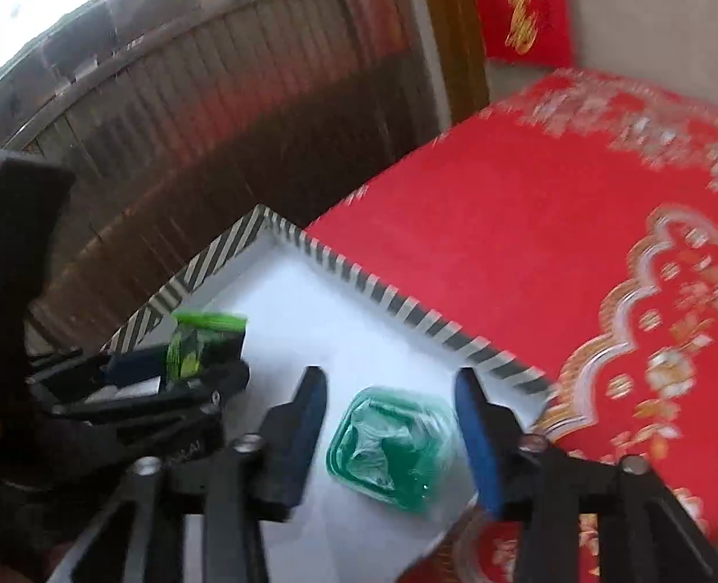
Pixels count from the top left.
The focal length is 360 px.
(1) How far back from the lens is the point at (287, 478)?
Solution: 2.8 inches
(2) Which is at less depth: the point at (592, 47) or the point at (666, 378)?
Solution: the point at (666, 378)
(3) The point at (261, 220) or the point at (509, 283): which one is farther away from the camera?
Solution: the point at (261, 220)
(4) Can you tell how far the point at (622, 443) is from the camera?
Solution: 4.4 inches
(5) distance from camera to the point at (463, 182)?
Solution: 10.3 inches
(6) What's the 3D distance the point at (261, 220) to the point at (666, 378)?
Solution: 10.8 inches
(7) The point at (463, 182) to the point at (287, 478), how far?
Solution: 9.8 inches
